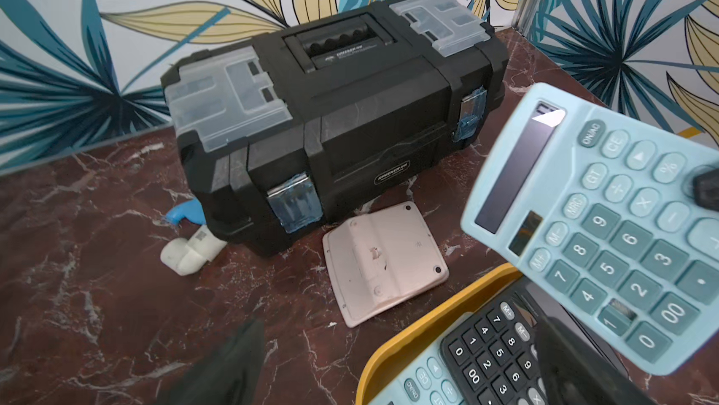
Query: Could you work out how far sideways the hand has to go to line up with the calculator at (580, 204)?
Result: right 119 mm
Query: Relative to my fingertips, how far to the side is the toolbox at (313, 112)?
Result: left 86 mm
Query: Robot, how far forward along the approach axis is the toolbox from your fingertips?
Result: 216 mm
Query: How far must you still advance to be level with the calculator at (580, 204)?
Result: 94 mm
Query: by how far is the toolbox above or below the gripper axis in the wrist cam image
Result: up 7 mm
